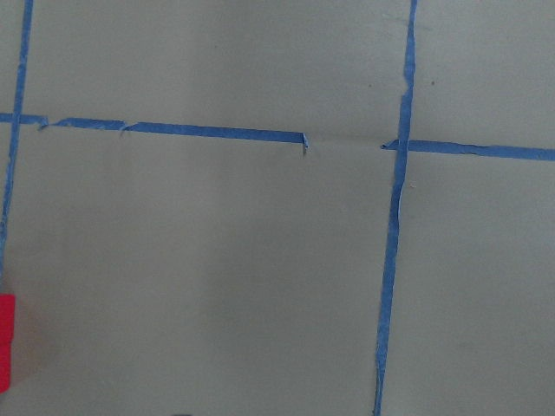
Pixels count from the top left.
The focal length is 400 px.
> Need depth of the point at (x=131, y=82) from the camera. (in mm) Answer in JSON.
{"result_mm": 405}
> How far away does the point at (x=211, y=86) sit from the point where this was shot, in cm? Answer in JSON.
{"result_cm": 39.2}
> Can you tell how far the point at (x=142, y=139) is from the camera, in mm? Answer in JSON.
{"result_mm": 401}
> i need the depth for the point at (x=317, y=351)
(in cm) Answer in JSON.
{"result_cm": 36.7}
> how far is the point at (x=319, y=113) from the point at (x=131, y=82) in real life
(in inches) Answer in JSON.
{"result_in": 7.6}
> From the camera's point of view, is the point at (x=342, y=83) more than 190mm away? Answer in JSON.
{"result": true}
